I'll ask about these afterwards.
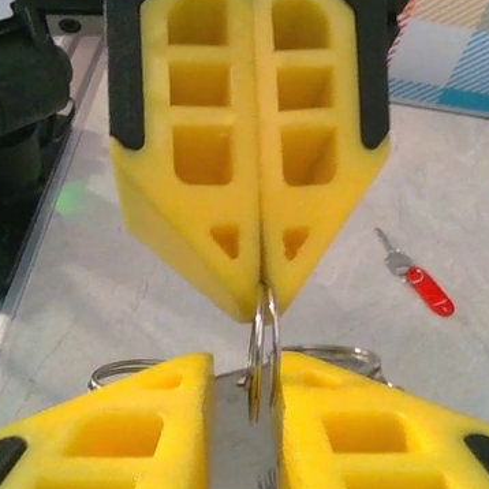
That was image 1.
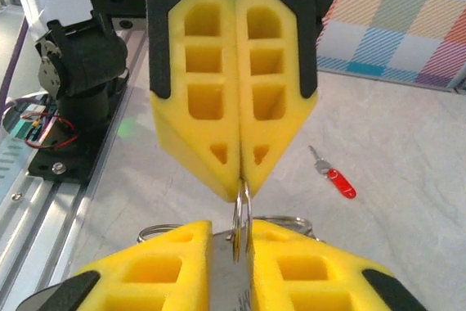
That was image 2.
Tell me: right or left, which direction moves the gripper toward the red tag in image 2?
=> Right.
